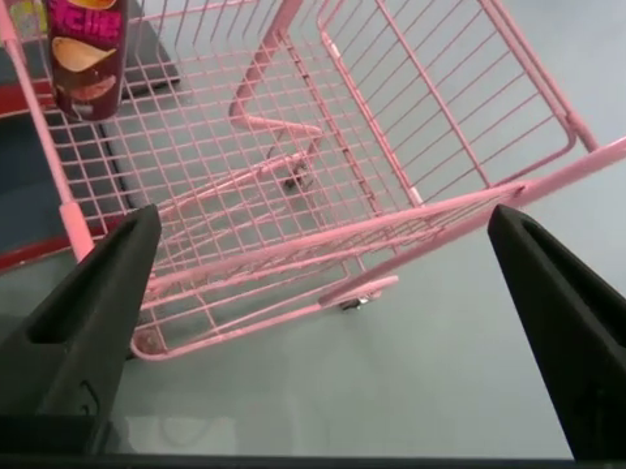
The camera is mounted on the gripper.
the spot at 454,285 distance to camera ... 1.19m
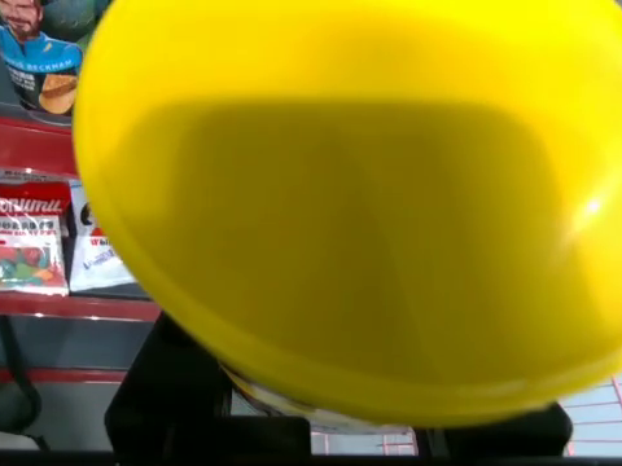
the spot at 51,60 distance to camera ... 0.23m
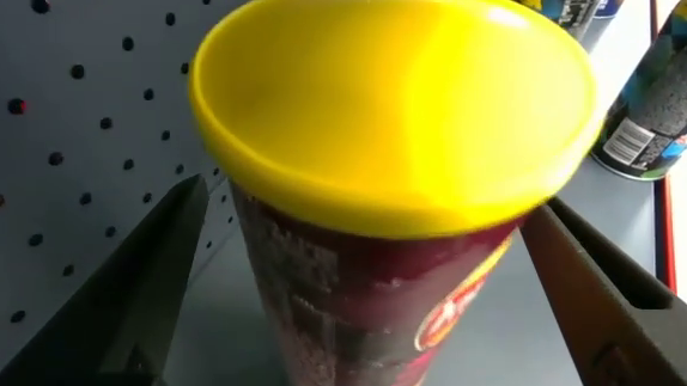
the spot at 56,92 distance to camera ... 0.15m
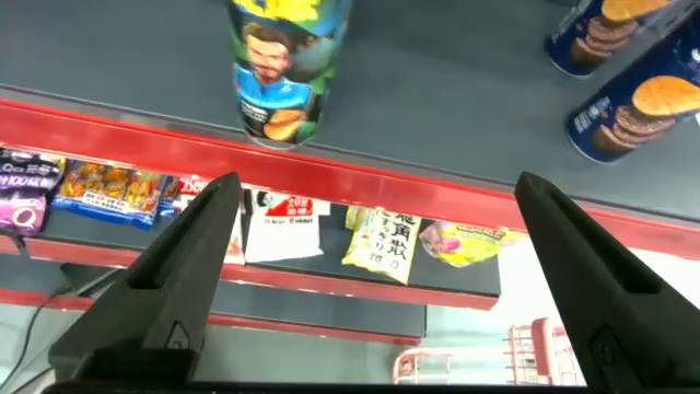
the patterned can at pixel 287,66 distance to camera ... 0.20m
